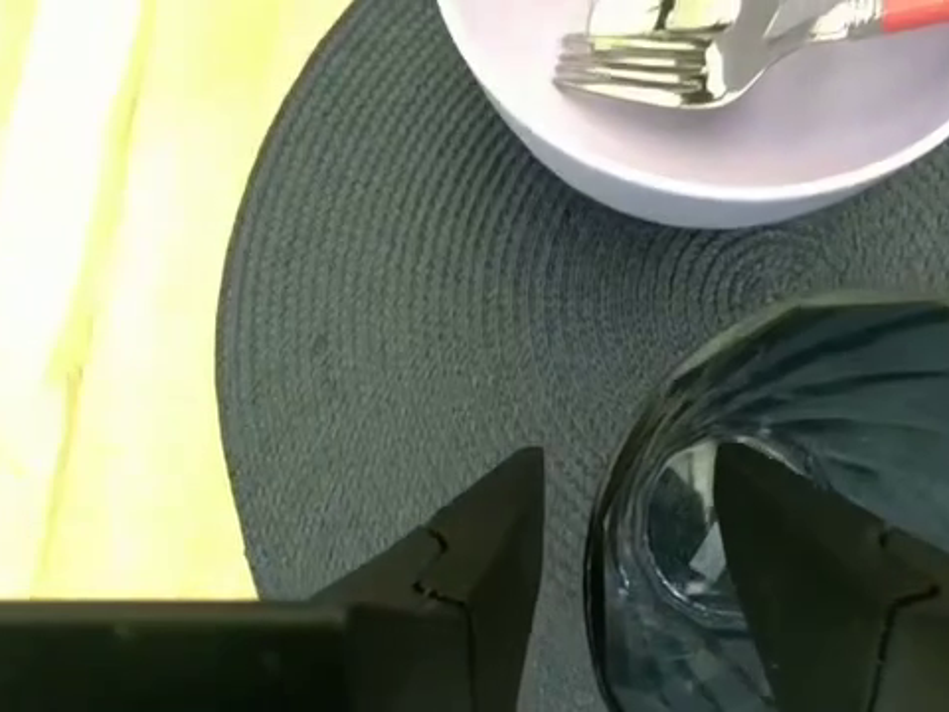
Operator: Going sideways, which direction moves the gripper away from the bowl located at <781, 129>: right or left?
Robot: left
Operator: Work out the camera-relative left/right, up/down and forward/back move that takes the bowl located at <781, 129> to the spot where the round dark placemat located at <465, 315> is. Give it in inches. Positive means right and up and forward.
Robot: (-4.0, -2.2, 0.6)
